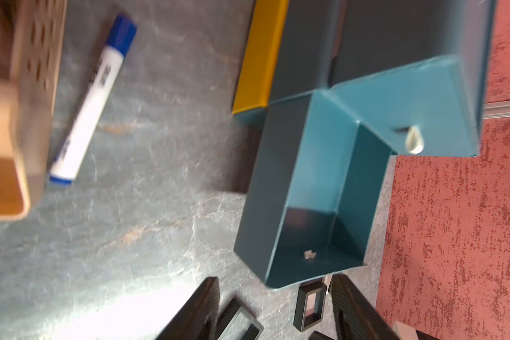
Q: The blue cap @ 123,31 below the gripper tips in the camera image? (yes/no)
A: No
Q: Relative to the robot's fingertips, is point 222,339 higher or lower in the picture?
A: Lower
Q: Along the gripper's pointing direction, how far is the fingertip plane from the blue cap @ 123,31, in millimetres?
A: 148 millimetres
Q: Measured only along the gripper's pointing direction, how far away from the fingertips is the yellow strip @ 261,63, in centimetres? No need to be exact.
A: 19 centimetres
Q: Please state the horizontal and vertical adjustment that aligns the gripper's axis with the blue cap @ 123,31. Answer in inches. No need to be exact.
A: 5 inches to the left, then 4 inches up
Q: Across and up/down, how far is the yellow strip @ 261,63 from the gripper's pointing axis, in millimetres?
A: 16 millimetres to the left, then 89 millimetres up
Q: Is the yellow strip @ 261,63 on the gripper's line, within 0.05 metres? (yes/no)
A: No
